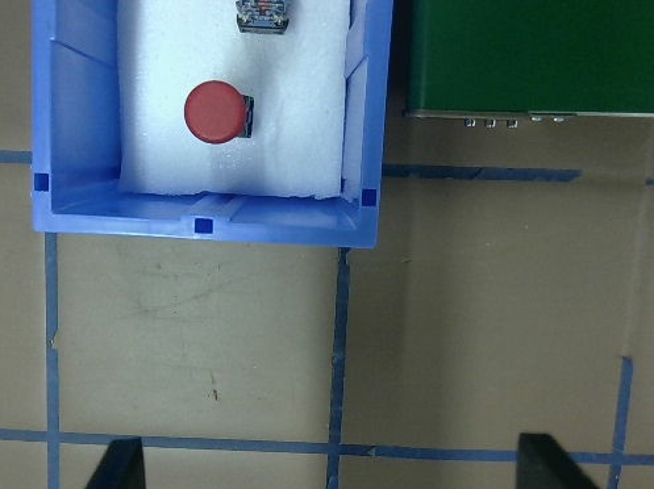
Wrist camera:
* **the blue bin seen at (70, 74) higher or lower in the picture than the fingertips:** higher
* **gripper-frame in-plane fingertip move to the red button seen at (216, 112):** left 0.052 m; up 0.107 m
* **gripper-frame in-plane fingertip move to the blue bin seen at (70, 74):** left 0.140 m; up 0.130 m
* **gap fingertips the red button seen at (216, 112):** 0.255 m
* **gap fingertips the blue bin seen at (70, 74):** 0.295 m
